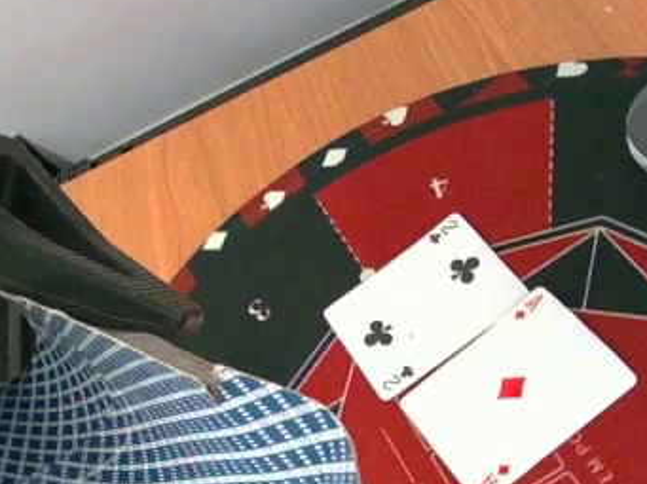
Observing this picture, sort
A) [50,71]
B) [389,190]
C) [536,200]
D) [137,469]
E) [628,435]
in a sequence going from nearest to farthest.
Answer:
[137,469] → [628,435] → [536,200] → [389,190] → [50,71]

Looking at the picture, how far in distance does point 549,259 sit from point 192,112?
0.280 meters

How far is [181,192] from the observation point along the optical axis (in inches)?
18.55

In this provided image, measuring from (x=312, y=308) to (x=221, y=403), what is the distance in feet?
0.892

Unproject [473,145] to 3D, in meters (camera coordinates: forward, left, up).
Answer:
(0.402, -0.079, 0.050)

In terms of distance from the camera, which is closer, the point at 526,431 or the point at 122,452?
the point at 122,452

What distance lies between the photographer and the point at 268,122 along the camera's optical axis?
1.550 feet

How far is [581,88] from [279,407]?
0.334m

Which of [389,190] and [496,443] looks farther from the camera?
[389,190]

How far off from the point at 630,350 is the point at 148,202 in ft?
0.987

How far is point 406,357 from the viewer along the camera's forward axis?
353 mm

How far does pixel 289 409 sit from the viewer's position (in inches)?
4.23

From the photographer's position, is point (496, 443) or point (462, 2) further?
point (462, 2)

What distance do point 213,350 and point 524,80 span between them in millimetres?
221

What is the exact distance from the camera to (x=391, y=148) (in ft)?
1.382

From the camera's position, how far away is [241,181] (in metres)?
0.456

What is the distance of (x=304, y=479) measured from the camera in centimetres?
10.4

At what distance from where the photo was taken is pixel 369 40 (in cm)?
47.6

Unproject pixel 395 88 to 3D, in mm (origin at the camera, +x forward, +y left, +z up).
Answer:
(447, -42, 89)

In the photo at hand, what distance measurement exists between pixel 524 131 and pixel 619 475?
7.13 inches

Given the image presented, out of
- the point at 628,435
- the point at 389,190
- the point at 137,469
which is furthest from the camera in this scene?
the point at 389,190

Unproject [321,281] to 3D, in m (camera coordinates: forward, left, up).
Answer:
(0.394, 0.001, -0.022)

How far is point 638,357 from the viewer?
0.314 metres
